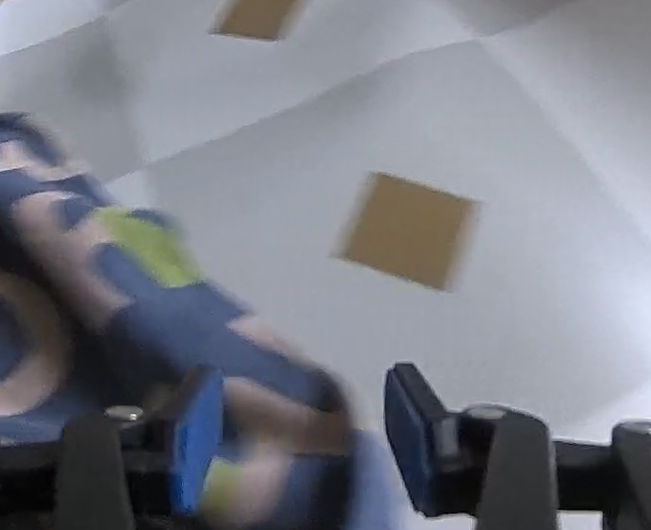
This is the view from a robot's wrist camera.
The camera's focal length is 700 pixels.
The distance from the camera to pixel 67,20 is 17.2 inches.
The distance from the camera to pixel 119,137 comes out to 13.2 inches.
Between pixel 446,105 and pixel 451,449, the object deeper in the scene is pixel 446,105.
The actual distance between pixel 119,137 and pixel 451,449 is close to 10.9 inches.
